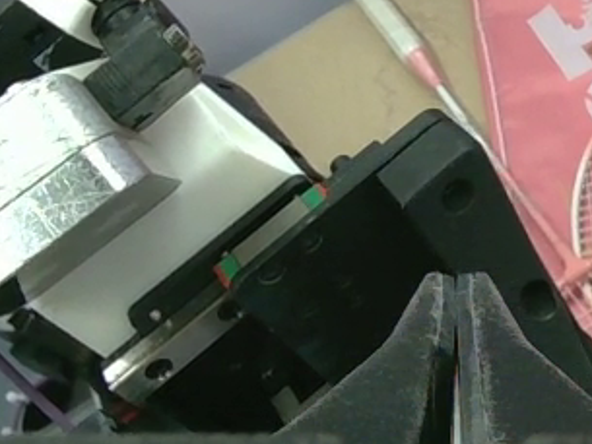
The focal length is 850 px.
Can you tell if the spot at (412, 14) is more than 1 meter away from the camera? no
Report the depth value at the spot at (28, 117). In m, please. approximately 0.146 meters
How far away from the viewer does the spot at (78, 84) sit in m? approximately 0.151 meters
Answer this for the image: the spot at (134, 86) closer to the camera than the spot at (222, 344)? yes
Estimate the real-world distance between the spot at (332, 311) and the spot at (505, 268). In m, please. approximately 0.040 meters
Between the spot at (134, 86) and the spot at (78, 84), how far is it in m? approximately 0.009 meters
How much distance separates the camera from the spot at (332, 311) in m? approximately 0.191 meters
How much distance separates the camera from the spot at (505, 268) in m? approximately 0.184 meters
